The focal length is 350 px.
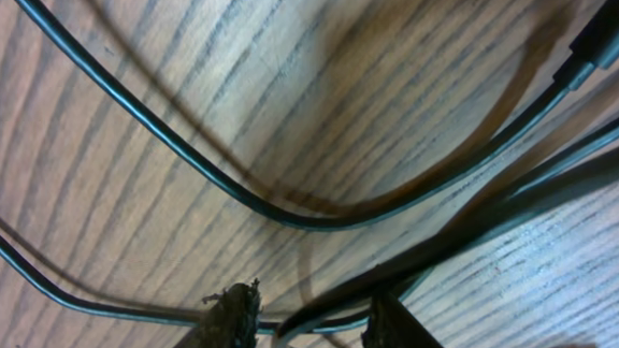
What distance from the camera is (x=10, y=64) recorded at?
0.11m

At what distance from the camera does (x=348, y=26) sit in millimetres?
95

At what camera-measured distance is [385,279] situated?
127 millimetres

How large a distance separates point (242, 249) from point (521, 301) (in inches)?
4.10

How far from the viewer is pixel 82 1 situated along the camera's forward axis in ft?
0.34

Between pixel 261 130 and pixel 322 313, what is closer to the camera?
pixel 261 130

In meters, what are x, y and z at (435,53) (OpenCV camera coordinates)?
(0.035, -0.033, 0.095)

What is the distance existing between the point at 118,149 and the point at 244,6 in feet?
0.21

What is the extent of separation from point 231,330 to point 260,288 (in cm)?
7.2

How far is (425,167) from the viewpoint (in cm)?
10.8

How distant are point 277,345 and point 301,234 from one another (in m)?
0.06

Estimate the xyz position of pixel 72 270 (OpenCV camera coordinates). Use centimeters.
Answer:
(-9.9, 4.0, 14.7)

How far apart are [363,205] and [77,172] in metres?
0.10

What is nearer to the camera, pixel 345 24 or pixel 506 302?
pixel 345 24

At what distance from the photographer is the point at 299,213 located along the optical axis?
121 mm

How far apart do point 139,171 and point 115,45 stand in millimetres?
42

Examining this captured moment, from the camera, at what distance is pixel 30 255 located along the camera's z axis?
147mm

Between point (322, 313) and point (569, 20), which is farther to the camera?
point (322, 313)

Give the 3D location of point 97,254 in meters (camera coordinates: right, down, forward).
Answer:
(-0.086, 0.032, 0.142)

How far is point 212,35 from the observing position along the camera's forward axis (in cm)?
10.1

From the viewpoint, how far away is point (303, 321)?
0.14m
